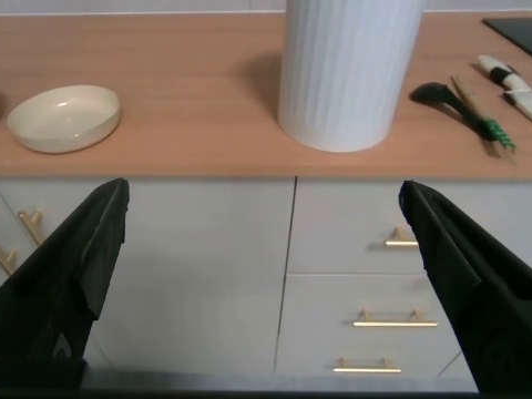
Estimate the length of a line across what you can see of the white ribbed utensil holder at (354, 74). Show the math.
True span ≈ 12.0 cm
Edge pixels: (282, 69), (403, 78)
Span in the image = √((403 − 282)² + (78 − 69)²) = 121 px
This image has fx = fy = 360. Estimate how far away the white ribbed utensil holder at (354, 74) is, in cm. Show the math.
Distance from the camera = focal length × true span / span in the image = 360 × 12.0 / 121 = 35.7 cm
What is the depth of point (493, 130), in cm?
40.8
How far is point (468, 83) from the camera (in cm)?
52.2
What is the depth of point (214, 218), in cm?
46.2
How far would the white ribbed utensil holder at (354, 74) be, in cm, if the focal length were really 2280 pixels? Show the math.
Distance from the camera = focal length × true span / span in the image = 2280 × 12.0 / 121 = 226.1 cm
